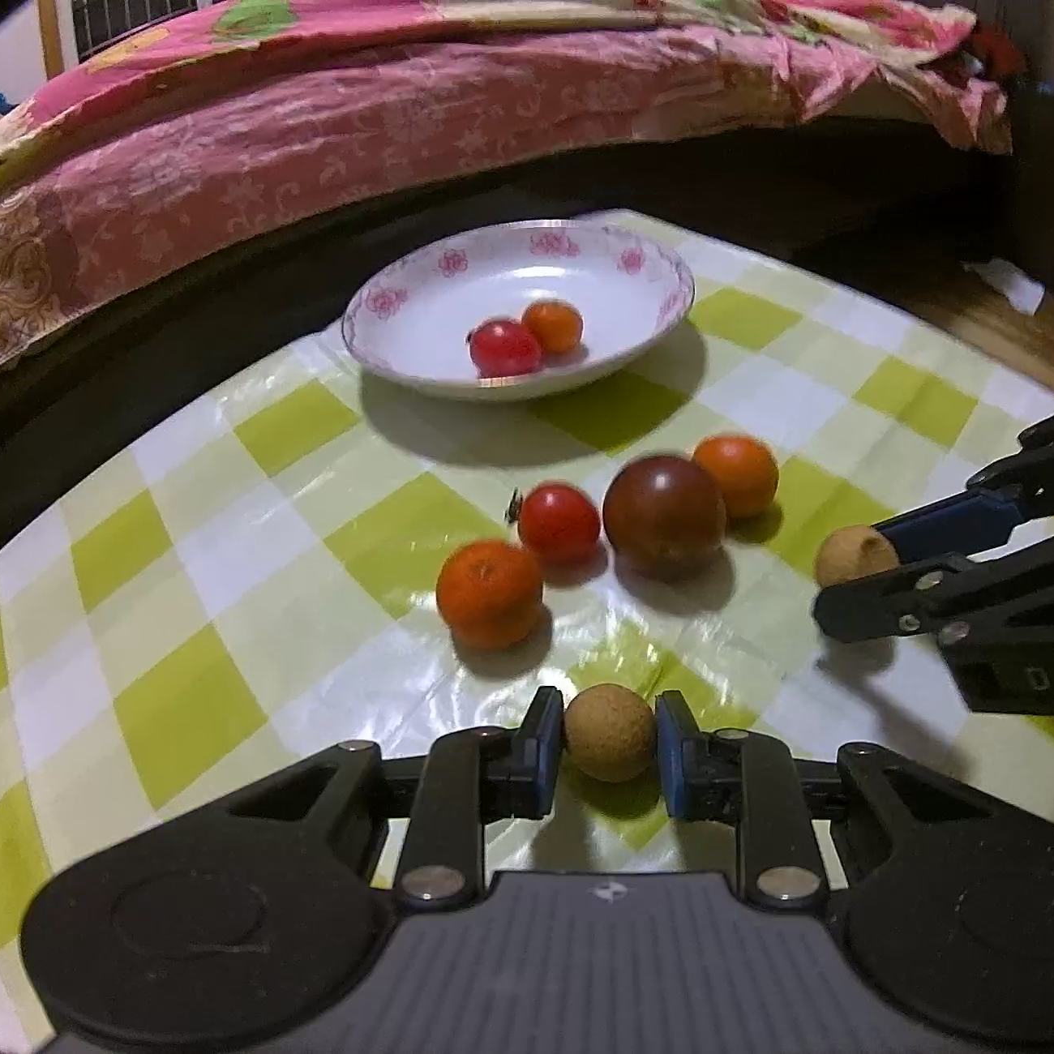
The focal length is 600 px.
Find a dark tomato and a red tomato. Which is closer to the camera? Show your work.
Dark tomato: at (664, 516), depth ~ 18.9 cm
Red tomato: at (504, 347), depth ~ 26.3 cm
Depths: 18.9 < 26.3
Closer to the camera: dark tomato
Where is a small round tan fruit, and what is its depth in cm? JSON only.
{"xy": [610, 732], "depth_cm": 14.2}
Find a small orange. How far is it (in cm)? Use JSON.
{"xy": [553, 327], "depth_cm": 27.7}
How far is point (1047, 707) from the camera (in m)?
0.093
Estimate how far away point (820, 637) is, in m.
0.194
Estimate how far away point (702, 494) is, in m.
0.192
